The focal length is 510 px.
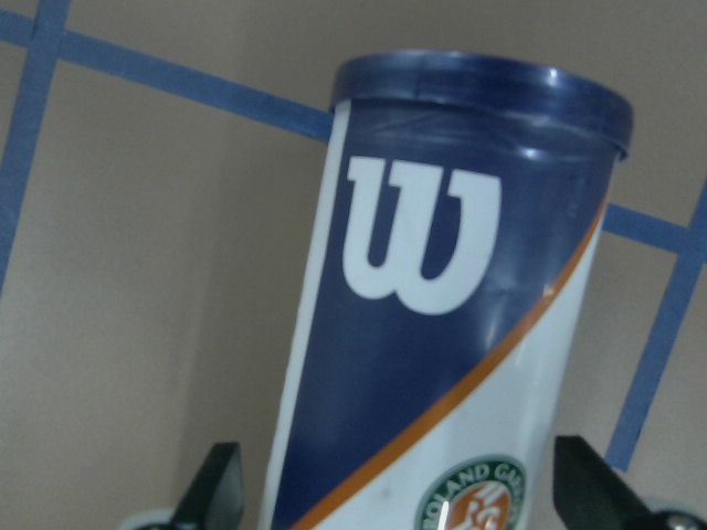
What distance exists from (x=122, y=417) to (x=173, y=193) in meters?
0.083

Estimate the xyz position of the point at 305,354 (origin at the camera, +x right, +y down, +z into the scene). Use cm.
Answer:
(-1.2, 2.2, 12.8)

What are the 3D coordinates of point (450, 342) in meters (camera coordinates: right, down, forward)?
(0.021, 0.016, 0.111)

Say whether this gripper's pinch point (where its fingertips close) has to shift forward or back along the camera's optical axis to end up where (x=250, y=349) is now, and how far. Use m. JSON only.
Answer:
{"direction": "forward", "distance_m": 0.023}

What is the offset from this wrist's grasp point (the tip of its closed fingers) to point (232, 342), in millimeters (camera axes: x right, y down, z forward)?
(-56, -31, 23)

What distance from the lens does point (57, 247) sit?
0.179 meters

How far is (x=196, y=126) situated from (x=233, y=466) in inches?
4.35

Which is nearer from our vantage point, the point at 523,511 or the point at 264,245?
the point at 523,511

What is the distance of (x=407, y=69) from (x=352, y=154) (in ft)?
0.074

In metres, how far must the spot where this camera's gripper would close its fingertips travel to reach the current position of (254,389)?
0.056

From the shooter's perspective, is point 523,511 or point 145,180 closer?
point 523,511

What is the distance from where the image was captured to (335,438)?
0.394ft

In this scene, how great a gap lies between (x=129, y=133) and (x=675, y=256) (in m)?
0.197

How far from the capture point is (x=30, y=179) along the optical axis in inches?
6.93

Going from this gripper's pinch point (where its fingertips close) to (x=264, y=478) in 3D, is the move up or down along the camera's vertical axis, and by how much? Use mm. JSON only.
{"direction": "down", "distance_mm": 20}

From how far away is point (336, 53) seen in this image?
174 millimetres

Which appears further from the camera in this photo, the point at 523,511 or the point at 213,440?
the point at 213,440

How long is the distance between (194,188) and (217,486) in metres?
0.099

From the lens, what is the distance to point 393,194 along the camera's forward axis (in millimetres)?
113

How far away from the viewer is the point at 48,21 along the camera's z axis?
17.1 cm

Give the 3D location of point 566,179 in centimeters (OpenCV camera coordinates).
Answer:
(4.5, -1.9, 10.9)

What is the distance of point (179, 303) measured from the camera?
18.2cm

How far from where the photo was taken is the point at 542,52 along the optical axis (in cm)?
17.6

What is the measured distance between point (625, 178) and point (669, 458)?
107 millimetres

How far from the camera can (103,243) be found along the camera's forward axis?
0.179 meters
